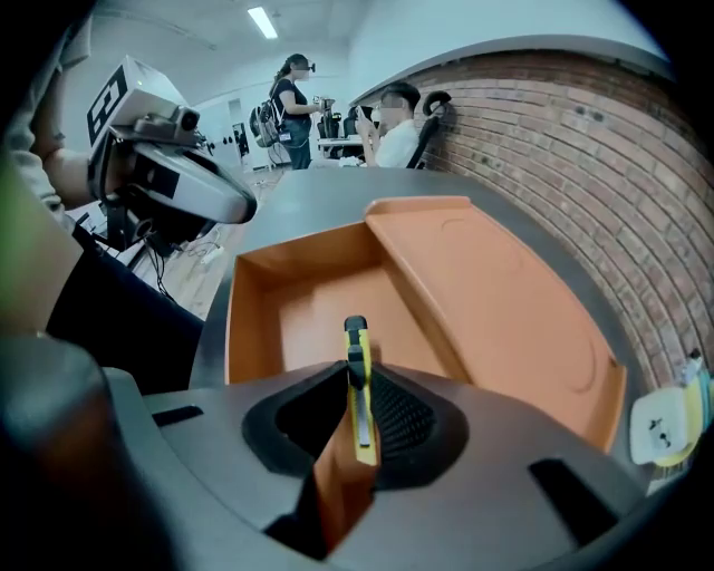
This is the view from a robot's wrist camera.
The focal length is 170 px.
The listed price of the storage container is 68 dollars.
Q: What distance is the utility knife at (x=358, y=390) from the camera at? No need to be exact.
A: about 11 centimetres
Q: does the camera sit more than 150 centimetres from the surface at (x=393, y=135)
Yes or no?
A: no
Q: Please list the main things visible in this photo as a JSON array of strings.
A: ["utility knife", "open box", "box lid", "gripper jaws", "hand-held device with a black-and-white marker", "table", "standing person with a backpack", "seated person", "chair", "brick wall", "ceiling light"]
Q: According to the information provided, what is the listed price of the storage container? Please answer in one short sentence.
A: The listed price of the storage container is 68 dollars.
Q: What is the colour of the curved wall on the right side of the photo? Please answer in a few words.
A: Reddish-brown and grey
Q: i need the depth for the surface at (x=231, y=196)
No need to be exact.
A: about 9 centimetres
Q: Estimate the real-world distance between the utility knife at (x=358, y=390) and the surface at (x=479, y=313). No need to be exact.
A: about 9 centimetres
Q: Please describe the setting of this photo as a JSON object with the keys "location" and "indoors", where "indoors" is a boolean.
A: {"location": "a workroom or office", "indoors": true}
